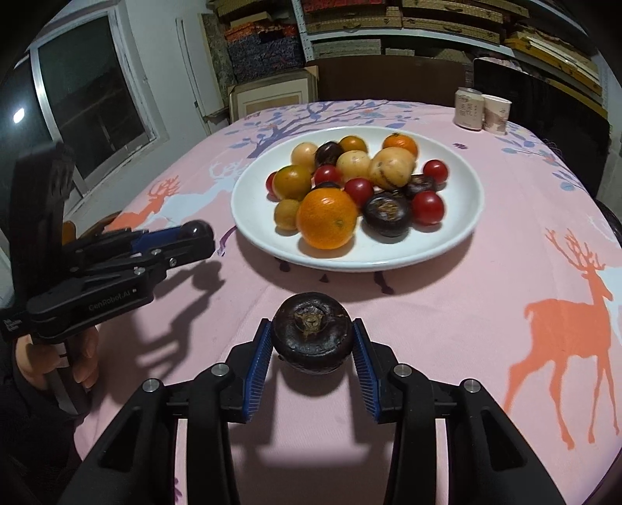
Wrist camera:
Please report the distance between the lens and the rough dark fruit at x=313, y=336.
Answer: Close to 10.7 centimeters.
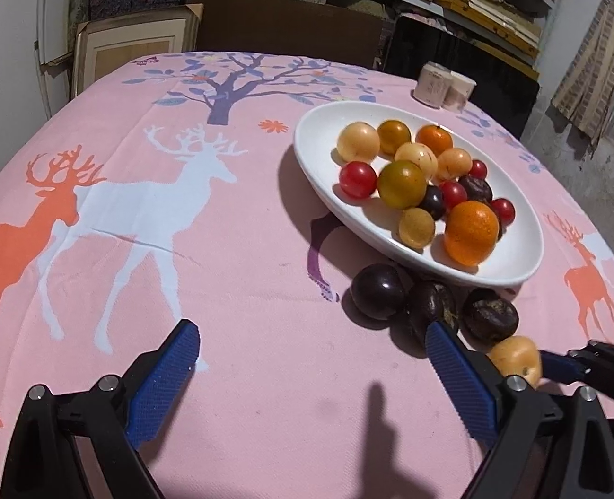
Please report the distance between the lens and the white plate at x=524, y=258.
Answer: Close to 19.9 centimeters.
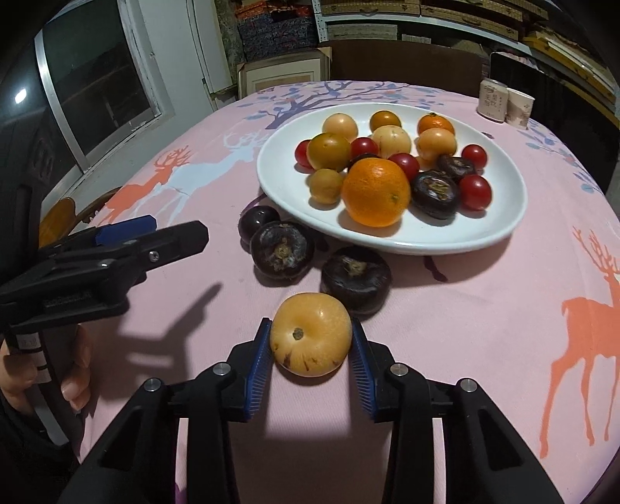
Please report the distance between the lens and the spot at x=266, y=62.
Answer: Close to 108.3 centimeters.
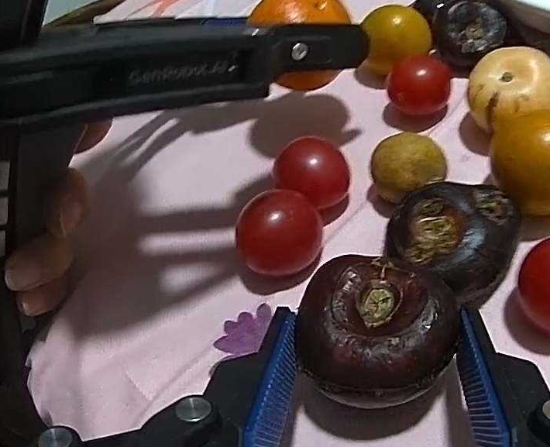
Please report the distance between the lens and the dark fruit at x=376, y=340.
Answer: Close to 10.7 centimeters.
